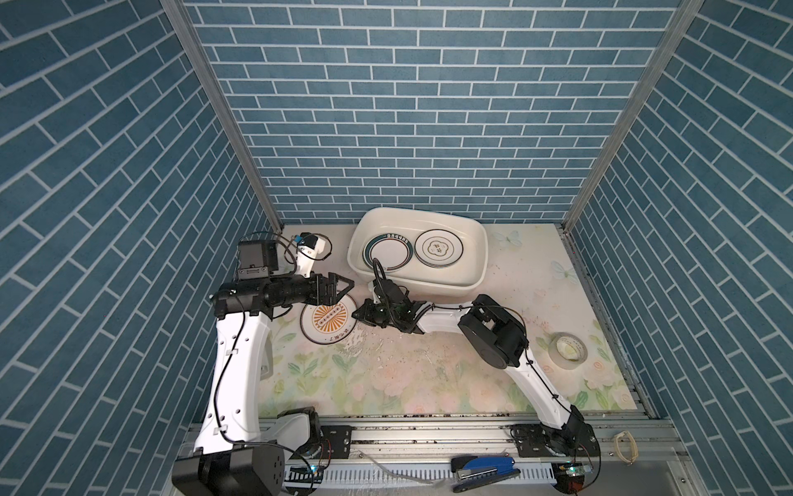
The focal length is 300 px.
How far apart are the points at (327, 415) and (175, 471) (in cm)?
49.7
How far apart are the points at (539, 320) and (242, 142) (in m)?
1.108
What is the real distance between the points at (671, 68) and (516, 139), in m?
0.406
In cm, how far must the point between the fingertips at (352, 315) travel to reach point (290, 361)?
21.4
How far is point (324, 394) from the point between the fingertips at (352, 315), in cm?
23.3
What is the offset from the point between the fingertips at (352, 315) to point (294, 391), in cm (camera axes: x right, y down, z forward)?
-13.5, 18.2, -12.3
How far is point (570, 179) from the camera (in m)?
1.113
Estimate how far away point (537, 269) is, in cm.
110.3
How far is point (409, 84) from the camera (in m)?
0.853
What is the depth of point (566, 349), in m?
0.912
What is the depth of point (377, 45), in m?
0.779
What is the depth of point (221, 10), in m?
0.727
